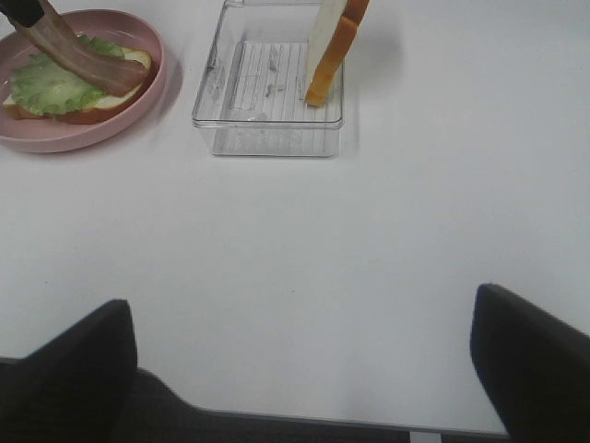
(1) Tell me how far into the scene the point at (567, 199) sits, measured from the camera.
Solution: The point at (567, 199) sits about 374mm away.
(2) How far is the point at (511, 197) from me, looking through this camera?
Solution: The depth is 379mm.
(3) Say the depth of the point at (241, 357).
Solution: 319mm or so.
